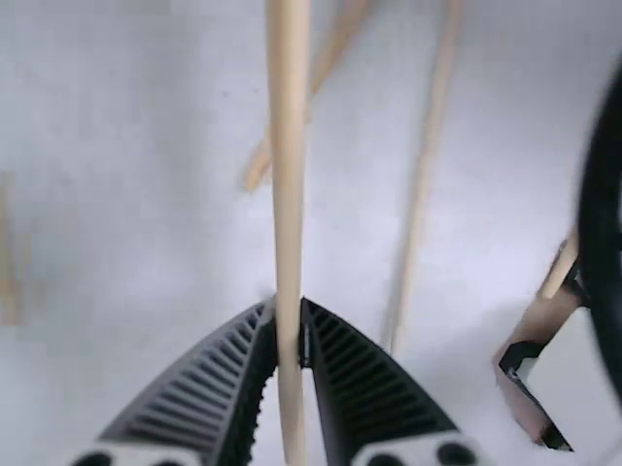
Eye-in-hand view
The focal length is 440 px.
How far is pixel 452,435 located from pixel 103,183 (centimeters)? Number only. 13.3
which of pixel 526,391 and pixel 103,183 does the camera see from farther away pixel 526,391
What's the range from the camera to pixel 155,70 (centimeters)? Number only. 13.7
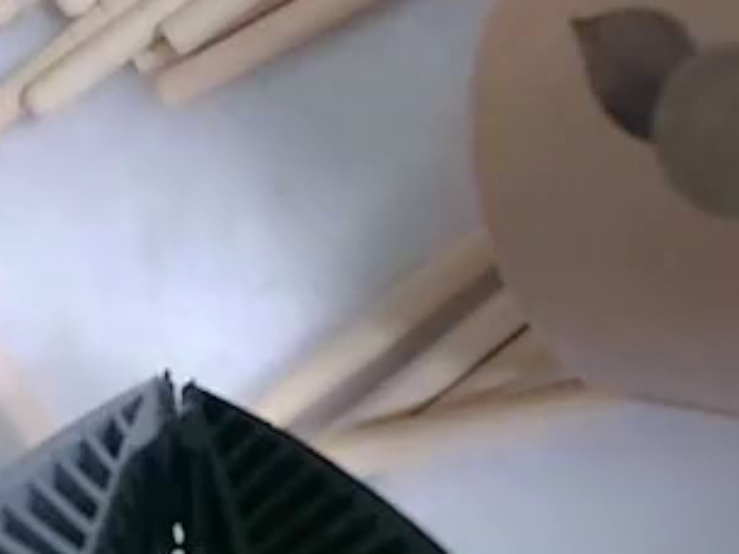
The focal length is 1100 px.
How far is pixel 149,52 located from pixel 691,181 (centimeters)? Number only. 8.4
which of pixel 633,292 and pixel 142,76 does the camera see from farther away pixel 142,76
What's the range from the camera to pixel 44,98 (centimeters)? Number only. 14.5
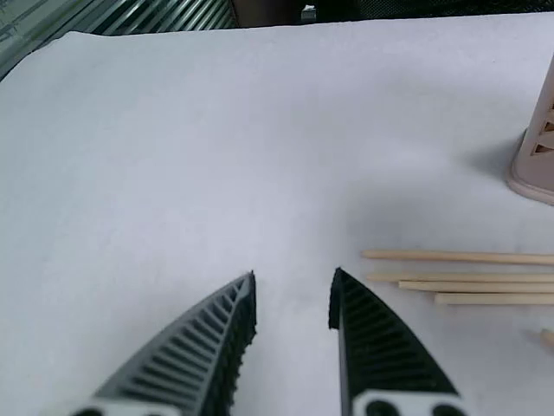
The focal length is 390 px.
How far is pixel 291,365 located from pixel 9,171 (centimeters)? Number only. 32.3
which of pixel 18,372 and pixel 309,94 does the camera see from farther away pixel 309,94
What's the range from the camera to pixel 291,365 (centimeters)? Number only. 20.2
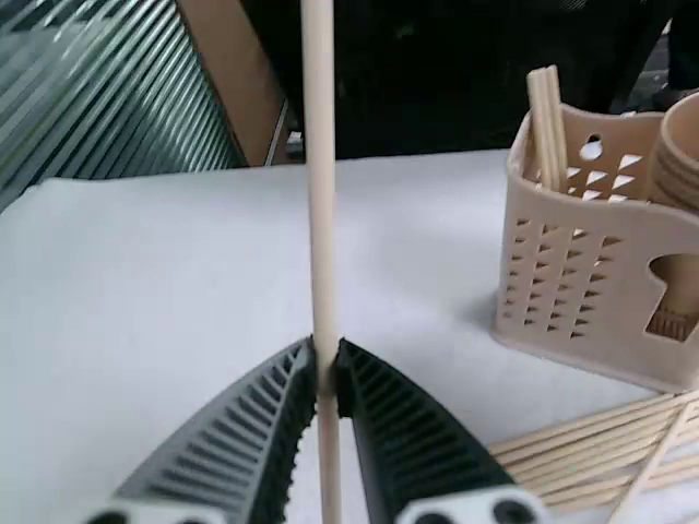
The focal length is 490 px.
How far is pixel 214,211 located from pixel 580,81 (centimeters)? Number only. 49.7
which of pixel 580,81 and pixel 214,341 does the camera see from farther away pixel 580,81
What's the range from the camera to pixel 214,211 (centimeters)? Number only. 53.6
